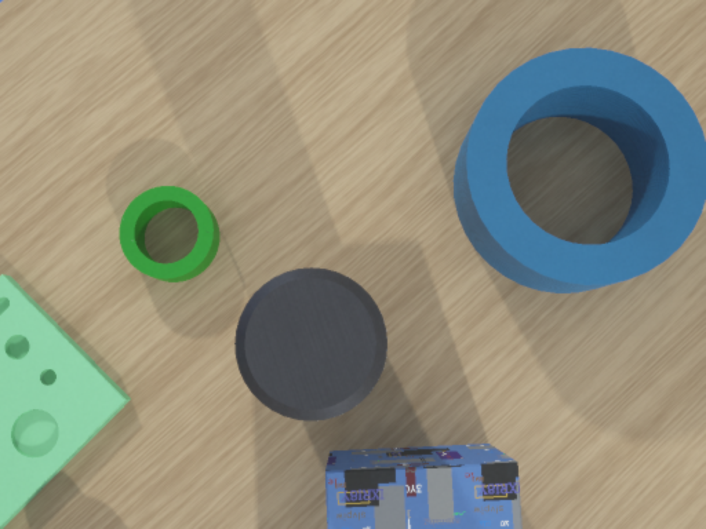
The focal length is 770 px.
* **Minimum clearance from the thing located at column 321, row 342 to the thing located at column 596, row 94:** 3 in
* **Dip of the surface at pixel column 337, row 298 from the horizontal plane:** 0°
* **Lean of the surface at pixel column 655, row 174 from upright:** 0°
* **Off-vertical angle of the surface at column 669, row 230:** 90°
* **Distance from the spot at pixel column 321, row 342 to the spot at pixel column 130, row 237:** 6 in
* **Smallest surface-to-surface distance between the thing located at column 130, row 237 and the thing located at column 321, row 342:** 2 in
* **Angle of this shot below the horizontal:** 83°
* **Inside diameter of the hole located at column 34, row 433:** 1 in
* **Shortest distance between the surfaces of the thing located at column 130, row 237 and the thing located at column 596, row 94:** 5 in
